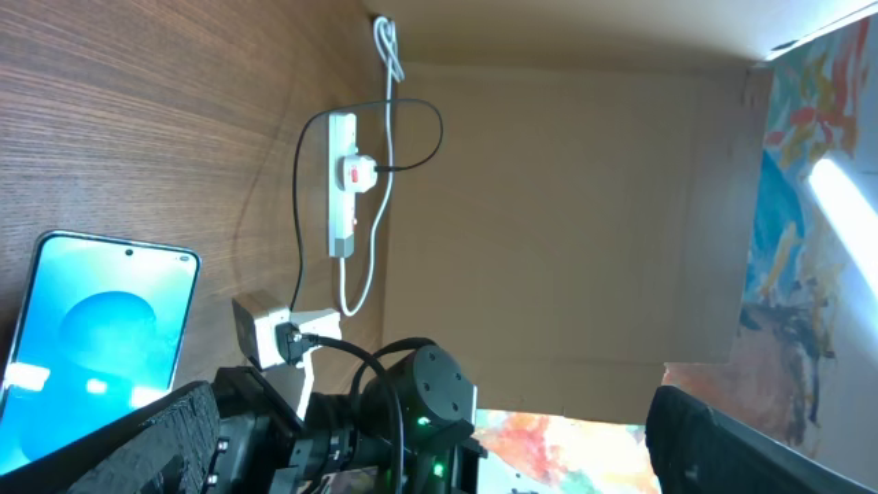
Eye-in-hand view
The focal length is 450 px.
Which way, and how far, should the hand shift sideways to be centered on the phone at (72, 379)?

18.6 centimetres left

how far till the fingertips are even with the phone at (72, 379)

10.0 centimetres

